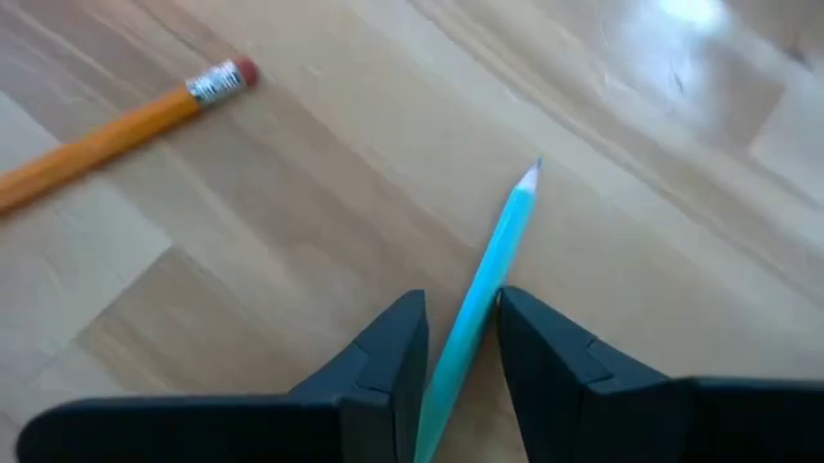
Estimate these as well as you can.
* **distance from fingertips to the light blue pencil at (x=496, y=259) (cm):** 2
